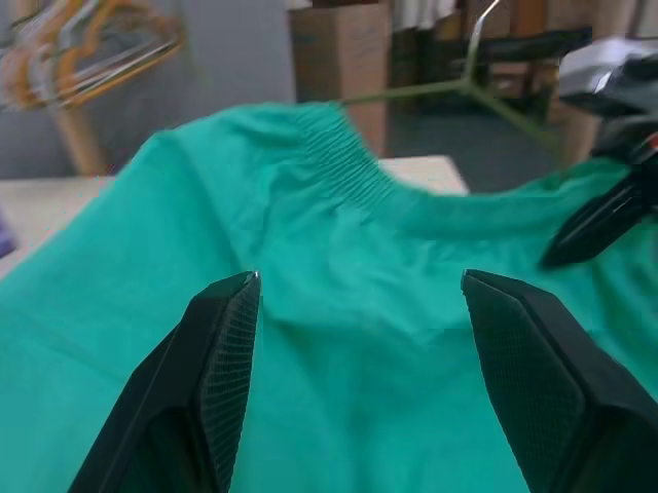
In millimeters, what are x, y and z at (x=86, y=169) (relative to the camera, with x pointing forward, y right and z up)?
(670, -404, 134)

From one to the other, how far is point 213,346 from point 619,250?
0.875 feet

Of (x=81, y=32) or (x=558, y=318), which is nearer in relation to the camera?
(x=558, y=318)

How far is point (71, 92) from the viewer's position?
506 millimetres

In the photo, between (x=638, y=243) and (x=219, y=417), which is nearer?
(x=219, y=417)

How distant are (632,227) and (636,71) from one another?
0.088 meters

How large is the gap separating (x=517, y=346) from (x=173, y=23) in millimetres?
801

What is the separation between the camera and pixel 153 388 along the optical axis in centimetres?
6.3

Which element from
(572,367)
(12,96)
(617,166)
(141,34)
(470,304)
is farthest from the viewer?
(141,34)

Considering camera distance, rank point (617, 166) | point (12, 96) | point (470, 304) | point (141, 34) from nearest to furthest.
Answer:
point (470, 304) → point (617, 166) → point (12, 96) → point (141, 34)

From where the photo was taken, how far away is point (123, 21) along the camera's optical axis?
2.034 ft

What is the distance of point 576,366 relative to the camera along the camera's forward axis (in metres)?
0.063

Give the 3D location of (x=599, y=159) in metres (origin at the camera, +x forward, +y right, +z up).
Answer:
(0.241, 0.161, 0.055)

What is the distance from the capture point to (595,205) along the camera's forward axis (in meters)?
0.242

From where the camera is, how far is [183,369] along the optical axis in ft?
0.214

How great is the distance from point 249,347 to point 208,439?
0.092 ft

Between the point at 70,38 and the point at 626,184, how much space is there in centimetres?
61.6

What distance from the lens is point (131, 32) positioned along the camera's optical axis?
0.655 m

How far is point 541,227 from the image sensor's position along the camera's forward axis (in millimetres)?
259

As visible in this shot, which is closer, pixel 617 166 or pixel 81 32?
pixel 617 166

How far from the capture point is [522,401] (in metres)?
0.075

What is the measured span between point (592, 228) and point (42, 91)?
57.3 centimetres

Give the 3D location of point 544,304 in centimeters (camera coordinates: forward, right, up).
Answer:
(7.7, 4.1, -1.0)
